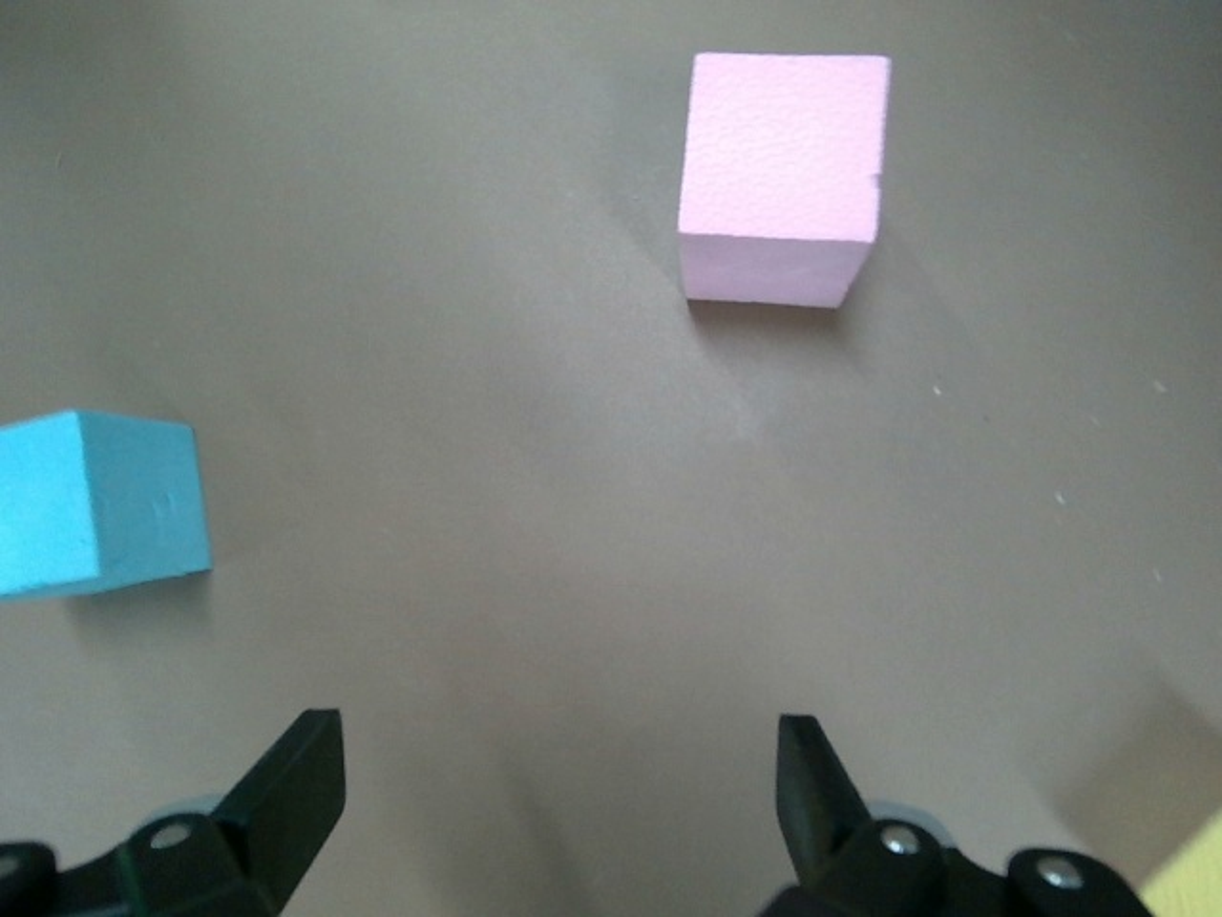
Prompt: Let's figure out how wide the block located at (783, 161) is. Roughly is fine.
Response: 0.06m.

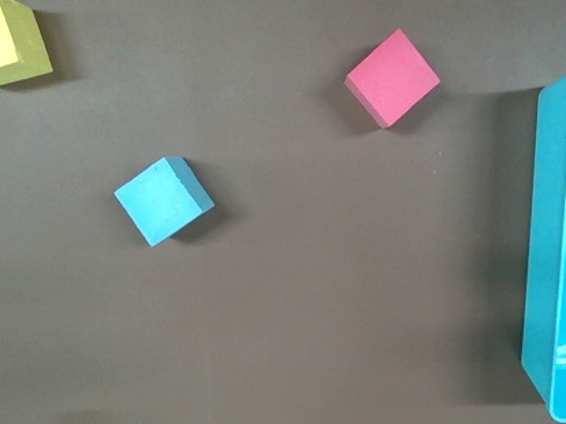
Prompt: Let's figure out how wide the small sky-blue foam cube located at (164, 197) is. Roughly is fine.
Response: 0.07m.

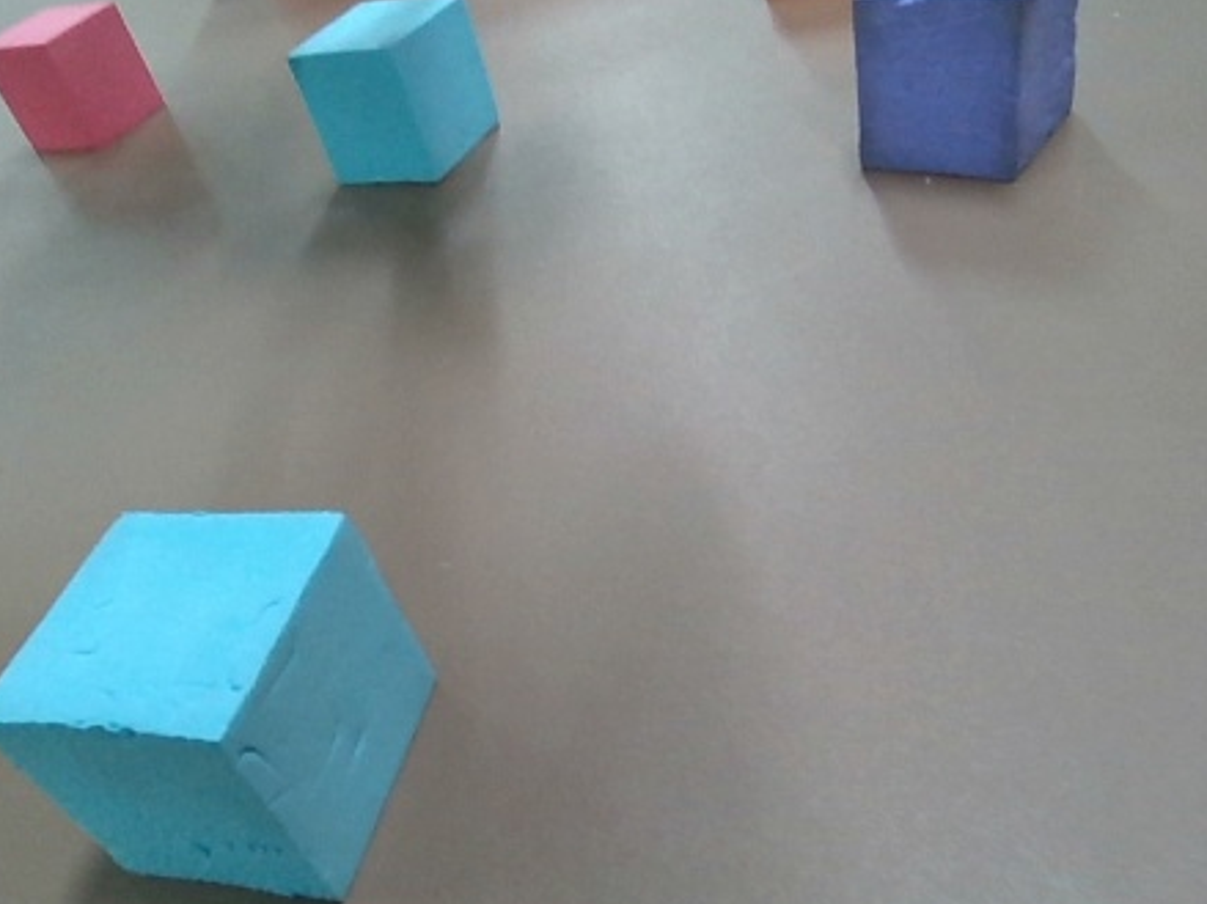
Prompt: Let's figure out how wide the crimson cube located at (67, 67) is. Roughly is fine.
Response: 0.08m.

